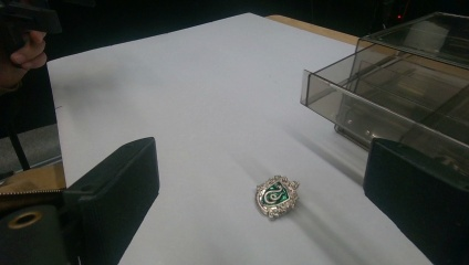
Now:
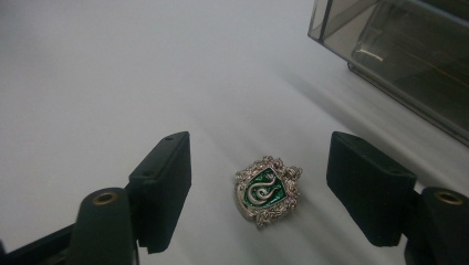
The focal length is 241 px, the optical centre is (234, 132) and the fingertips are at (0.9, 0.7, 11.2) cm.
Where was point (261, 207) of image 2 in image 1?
[272, 205]
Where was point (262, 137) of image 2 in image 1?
[275, 167]
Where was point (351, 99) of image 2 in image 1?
[337, 150]
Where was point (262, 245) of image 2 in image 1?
[272, 231]
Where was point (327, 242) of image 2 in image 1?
[317, 232]
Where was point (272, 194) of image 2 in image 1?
[280, 197]
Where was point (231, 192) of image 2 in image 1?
[252, 198]
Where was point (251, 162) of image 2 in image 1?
[267, 179]
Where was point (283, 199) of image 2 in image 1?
[287, 200]
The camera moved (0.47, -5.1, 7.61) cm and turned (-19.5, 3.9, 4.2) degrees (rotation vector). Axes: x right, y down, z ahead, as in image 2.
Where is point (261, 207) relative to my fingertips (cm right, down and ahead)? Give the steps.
Match in image 1: (272, 205)
Lens distortion: small
With the camera's turn undone = (272, 205) rotated by (19.5, -3.9, -4.2) degrees = (256, 118)
Parallax in y = 118 − 207 = -89 px
Pixels from centre = 118 − 132 = -14 px
Depth = (focal length × move down − pixels from centre × move ahead) / parallax = (241 × (-5.1) − (-14) × 7.61) / (-89) = (-1229.1 − (-106.54)) / (-89) = -1122.56 / (-89) = 12.6 cm
Right of the camera = (x − centre x) × depth / focal length = (261 − 234) × 12.6 / 241 = 1.4 cm
Down from the camera = (y − centre y) × depth / focal length = (207 − 132) × 12.6 / 241 = 3.9 cm
From the fingertips = (right, down, depth) − fingertips = (1.4, 3.9, 12.6) − (0.9, 0.7, 11.2) = (0.5, 3.2, 1.4) cm
Between the fingers? no
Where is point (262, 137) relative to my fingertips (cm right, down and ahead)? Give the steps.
Match in image 1: (275, 167)
Lens distortion: small
With the camera's turn undone = (275, 167) rotated by (19.5, -3.9, -4.2) degrees = (258, 82)
Parallax in y = 82 − 137 = -55 px
Pixels from centre = 82 − 132 = -50 px
Depth = (focal length × move down − pixels from centre × move ahead) / parallax = (241 × (-5.1) − (-50) × 7.61) / (-55) = (-1229.1 − (-380.5)) / (-55) = -848.6 / (-55) = 15.4 cm
Right of the camera = (x − centre x) × depth / focal length = (262 − 234) × 15.4 / 241 = 1.8 cm
Down from the camera = (y − centre y) × depth / focal length = (137 − 132) × 15.4 / 241 = 0.3 cm
From the fingertips = (right, down, depth) − fingertips = (1.8, 0.3, 15.4) − (0.9, 0.7, 11.2) = (0.9, -0.4, 4.2) cm
Between the fingers? no
